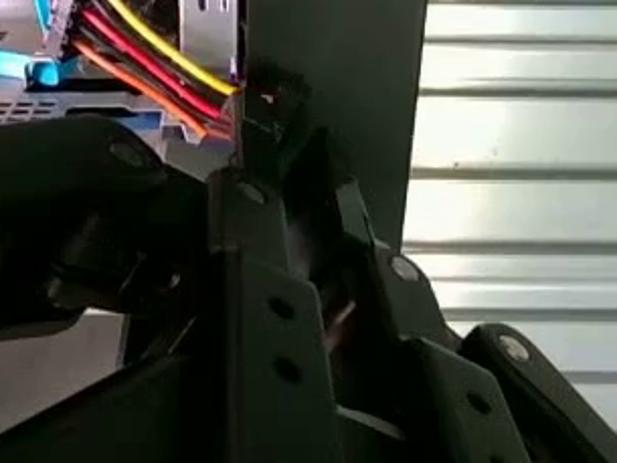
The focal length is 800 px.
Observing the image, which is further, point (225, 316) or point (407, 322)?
point (407, 322)

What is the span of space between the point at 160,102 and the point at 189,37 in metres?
0.015

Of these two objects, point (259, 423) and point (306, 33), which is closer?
point (259, 423)

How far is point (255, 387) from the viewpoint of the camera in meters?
0.080

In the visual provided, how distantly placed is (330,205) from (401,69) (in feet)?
0.138

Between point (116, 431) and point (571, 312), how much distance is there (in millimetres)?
387

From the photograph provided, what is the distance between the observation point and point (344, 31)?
0.540 ft

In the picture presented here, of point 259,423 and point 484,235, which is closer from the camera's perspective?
point 259,423

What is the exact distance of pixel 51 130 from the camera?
0.107m

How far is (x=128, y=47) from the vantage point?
16.1 centimetres

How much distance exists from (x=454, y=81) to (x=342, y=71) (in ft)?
0.669

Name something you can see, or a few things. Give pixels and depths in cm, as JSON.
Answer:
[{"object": "small black power connector", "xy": [270, 106], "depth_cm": 15.9}]

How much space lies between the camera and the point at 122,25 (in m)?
0.161

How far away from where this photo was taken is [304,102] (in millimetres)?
167

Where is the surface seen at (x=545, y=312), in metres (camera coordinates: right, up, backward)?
(0.120, -0.041, -0.430)

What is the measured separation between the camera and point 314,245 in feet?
0.458

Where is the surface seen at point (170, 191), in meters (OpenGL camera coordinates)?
(-0.021, 0.006, -0.118)

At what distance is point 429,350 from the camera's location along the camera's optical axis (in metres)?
0.105
